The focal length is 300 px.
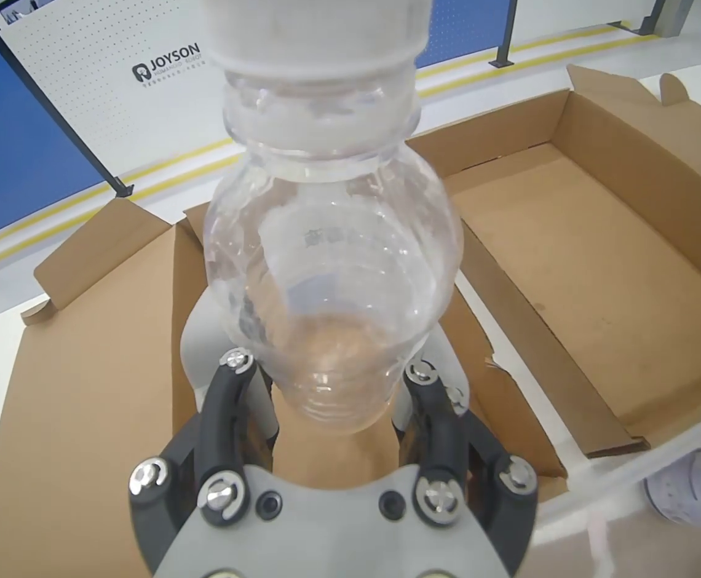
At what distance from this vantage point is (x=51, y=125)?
61.94 inches

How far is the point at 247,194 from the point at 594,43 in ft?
11.092

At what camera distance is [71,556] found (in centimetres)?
16.7

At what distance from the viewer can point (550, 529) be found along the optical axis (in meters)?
0.184

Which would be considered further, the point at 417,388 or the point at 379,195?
the point at 417,388

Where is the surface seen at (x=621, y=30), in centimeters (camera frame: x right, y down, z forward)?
(222.6, -212.0, 227.2)

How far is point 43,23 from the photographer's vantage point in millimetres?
1240

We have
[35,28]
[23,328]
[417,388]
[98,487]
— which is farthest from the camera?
[35,28]

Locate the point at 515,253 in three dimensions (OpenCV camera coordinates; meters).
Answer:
(0.165, -0.036, 0.302)

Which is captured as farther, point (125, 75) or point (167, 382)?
point (125, 75)

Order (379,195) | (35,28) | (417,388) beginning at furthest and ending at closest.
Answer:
(35,28), (417,388), (379,195)

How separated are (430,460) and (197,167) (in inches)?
93.82

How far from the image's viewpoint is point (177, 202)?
181.2 centimetres

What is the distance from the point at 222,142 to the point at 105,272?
211.0 cm

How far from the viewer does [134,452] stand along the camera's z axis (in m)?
0.186

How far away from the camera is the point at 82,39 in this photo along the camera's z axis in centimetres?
135.8

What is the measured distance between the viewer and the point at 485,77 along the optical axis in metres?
2.084

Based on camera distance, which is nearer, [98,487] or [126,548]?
[126,548]

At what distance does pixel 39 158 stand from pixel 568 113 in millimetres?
2718

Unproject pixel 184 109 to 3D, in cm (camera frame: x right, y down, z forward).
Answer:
(-107.0, -116.1, 180.5)

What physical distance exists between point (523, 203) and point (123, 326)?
432 millimetres

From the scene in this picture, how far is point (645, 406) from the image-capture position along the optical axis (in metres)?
0.216
